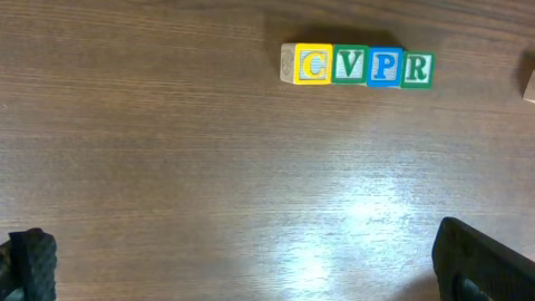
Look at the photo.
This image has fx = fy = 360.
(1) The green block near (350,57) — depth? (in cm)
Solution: approx. 27.4 centimetres
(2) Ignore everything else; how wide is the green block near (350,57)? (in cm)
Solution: approx. 2.7 centimetres
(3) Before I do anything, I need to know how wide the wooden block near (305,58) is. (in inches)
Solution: approx. 1.5 inches
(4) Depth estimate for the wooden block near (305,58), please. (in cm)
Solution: approx. 26.7 centimetres
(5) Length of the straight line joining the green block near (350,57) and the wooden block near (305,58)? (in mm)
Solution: approx. 36 millimetres
